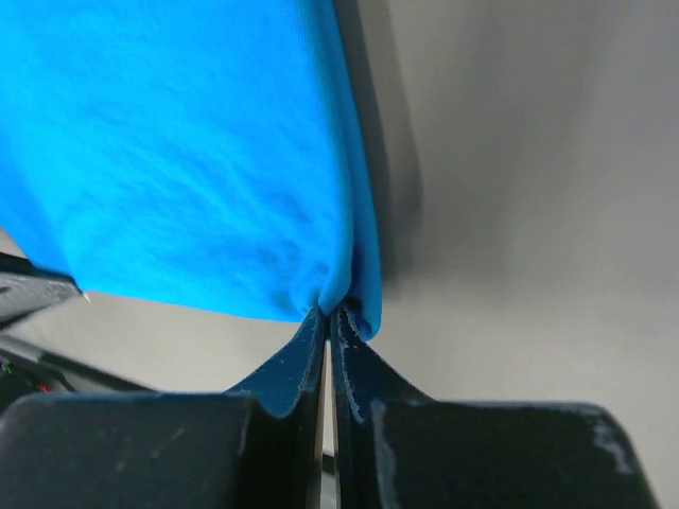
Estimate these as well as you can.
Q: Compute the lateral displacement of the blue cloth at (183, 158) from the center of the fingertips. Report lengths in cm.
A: 5.3 cm to the left
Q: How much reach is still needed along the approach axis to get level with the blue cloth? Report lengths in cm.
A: ~4.5 cm
